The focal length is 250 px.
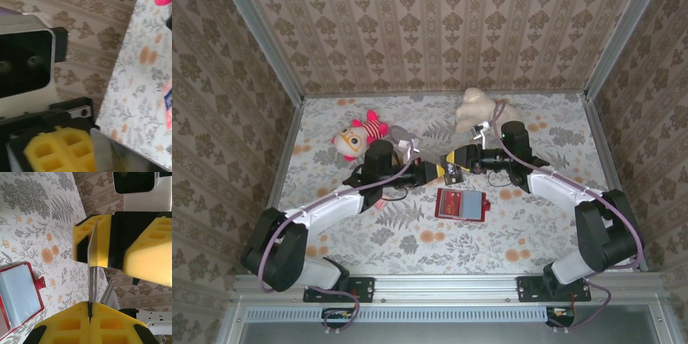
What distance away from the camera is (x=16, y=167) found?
13.7 centimetres

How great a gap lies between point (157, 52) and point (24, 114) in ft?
1.191

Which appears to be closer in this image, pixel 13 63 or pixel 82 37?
pixel 13 63

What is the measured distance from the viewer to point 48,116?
16.7 cm

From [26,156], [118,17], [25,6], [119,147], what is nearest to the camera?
[119,147]

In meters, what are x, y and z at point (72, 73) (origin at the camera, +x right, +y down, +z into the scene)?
(-0.038, -0.037, 0.742)

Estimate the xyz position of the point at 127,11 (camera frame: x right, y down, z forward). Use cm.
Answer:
(11.7, -21.0, 71.0)

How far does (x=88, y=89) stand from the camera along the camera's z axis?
768 millimetres

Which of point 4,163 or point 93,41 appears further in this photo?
point 93,41

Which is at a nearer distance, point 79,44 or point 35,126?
point 35,126

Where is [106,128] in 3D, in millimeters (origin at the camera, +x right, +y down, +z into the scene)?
(52, 109, 645)

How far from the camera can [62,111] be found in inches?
6.91

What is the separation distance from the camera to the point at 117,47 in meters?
0.740

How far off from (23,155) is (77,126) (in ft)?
0.126

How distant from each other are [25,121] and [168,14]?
397 mm

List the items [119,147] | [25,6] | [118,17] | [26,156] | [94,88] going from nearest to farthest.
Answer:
1. [119,147]
2. [26,156]
3. [25,6]
4. [118,17]
5. [94,88]

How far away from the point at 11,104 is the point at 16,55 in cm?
3.6

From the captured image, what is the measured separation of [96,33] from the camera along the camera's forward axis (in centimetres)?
71.7

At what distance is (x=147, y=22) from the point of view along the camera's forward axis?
553 millimetres

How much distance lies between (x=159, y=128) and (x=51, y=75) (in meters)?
0.297

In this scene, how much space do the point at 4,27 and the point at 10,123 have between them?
58 millimetres

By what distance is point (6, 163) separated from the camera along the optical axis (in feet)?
0.543

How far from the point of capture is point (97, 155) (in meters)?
0.107
